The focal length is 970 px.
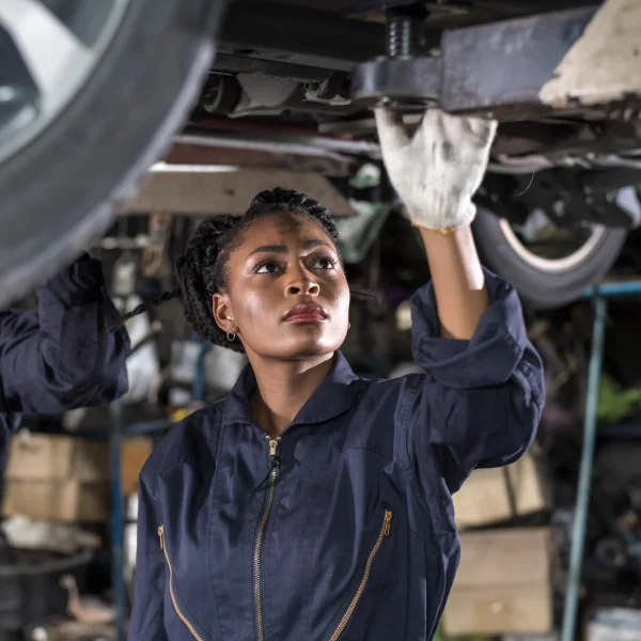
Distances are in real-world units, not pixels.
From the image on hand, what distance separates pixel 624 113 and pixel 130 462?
312 cm

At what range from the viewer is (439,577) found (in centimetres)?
125

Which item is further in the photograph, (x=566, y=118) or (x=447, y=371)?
(x=566, y=118)

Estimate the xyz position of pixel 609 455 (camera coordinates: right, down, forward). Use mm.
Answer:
(1245, 582, 4168)

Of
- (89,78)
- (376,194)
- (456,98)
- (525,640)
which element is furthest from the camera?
(525,640)

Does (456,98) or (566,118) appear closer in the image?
(456,98)

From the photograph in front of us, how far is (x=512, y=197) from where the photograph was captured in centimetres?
239

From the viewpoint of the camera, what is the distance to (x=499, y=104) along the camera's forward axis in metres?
0.88

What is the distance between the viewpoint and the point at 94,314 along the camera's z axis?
1433mm

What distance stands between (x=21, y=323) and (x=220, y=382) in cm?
226

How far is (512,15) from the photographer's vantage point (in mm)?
1087

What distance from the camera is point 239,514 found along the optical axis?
1290mm

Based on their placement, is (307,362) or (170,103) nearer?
(170,103)

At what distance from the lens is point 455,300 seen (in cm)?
108

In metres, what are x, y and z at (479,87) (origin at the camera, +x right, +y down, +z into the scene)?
(0.15, -0.22, 0.90)

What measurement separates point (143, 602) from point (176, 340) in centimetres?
243

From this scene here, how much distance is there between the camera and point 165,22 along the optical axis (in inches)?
27.2

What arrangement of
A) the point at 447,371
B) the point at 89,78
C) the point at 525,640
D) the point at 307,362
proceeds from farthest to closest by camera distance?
the point at 525,640 > the point at 307,362 > the point at 447,371 > the point at 89,78

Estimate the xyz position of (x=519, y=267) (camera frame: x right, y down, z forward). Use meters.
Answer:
(0.52, -0.14, 2.54)

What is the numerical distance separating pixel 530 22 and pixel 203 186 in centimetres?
137

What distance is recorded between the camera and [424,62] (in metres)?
0.93

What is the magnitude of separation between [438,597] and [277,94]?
789mm

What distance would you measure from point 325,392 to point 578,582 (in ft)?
8.77
